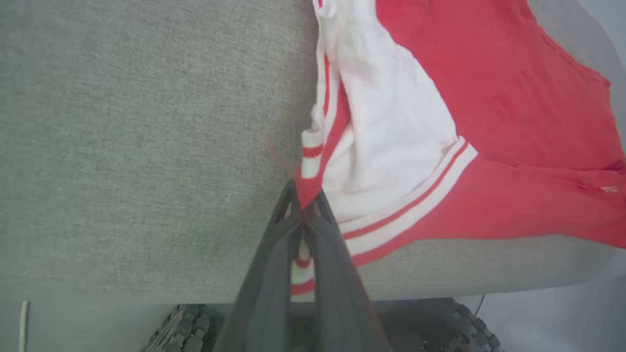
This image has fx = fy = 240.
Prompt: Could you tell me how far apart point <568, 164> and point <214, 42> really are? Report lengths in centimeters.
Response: 36 cm

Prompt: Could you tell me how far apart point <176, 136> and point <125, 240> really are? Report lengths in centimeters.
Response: 6 cm

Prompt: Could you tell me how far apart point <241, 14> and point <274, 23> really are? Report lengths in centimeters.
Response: 2 cm

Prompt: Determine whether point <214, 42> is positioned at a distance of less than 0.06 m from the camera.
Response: no

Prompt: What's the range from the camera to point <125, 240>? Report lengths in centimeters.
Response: 12 cm

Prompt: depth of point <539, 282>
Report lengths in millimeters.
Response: 257 mm

